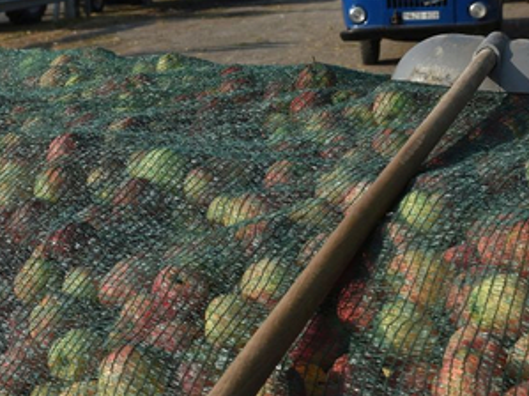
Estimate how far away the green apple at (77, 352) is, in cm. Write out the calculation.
Edges: (47, 355), (100, 355)
Actual span ≈ 12.8 cm
Span in the image = 100 − 47 = 53 px
Focal length ≈ 1030 px
Distance = focal length × actual span / span in the image = 1030 × 12.8 / 53 = 248.8 cm
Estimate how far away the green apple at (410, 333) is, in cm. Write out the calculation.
Edges: (374, 330), (438, 330)
Actual span ≈ 14.4 cm
Span in the image = 438 − 374 = 64 px
Distance = focal length × actual span / span in the image = 1030 × 14.4 / 64 = 231.8 cm
